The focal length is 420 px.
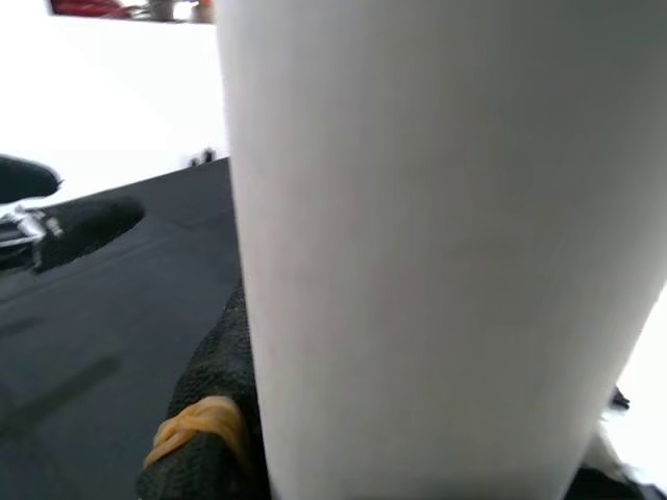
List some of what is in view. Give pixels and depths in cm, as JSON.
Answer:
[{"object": "leg", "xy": [438, 250], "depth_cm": 4.2}]

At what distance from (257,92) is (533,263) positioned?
33 mm

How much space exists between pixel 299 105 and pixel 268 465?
50 mm

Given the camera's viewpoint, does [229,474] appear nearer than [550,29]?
No

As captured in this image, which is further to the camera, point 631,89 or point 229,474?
point 229,474

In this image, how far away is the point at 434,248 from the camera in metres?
0.04

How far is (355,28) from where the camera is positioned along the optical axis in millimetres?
36

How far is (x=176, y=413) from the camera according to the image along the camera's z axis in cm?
6.0

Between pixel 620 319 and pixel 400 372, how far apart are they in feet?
0.09

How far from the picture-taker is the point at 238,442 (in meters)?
0.06

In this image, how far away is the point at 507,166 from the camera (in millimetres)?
38

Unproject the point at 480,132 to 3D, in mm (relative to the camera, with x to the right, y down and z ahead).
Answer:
(13, -10, 37)

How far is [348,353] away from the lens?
0.05m

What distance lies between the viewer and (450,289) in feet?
0.14

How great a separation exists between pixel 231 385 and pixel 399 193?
39mm

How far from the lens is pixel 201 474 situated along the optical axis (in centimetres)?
5.5

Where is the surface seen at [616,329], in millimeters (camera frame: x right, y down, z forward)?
(33, 10, 50)
